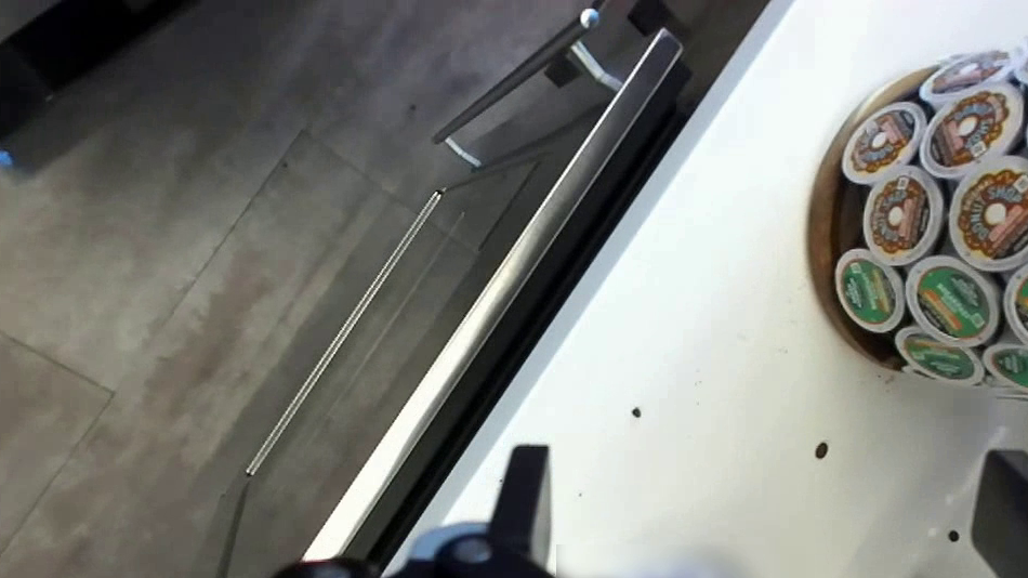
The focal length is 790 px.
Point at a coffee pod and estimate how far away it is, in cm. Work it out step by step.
Location: (903, 214)
Edge pixels: (903, 166), (903, 264)
Span in pixels = 264 − 166 = 98 px
Real span ≈ 5.0 cm
Distance from the camera = focal length × real span / span in pixels = 790 × 5.0 / 98 = 40.3 cm
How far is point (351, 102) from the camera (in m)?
1.162
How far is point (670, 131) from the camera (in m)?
0.513
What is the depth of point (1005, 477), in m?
0.147
